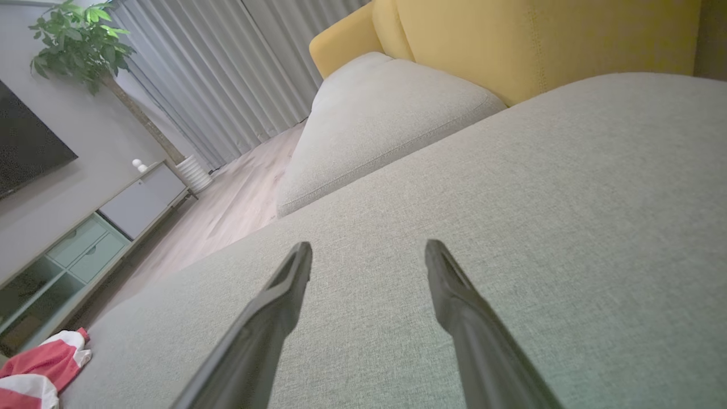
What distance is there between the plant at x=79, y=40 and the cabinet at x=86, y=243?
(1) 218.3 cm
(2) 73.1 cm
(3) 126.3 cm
1
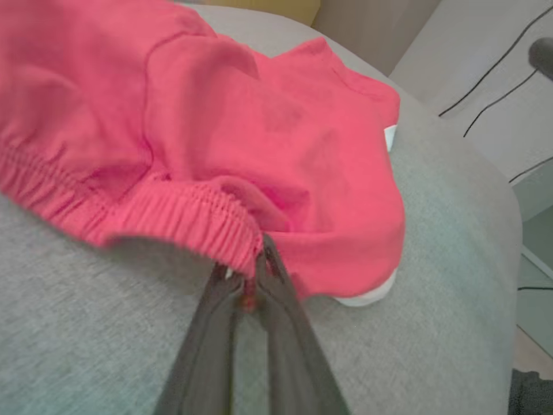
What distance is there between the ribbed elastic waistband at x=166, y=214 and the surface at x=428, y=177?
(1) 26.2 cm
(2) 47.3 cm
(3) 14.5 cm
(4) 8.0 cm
1
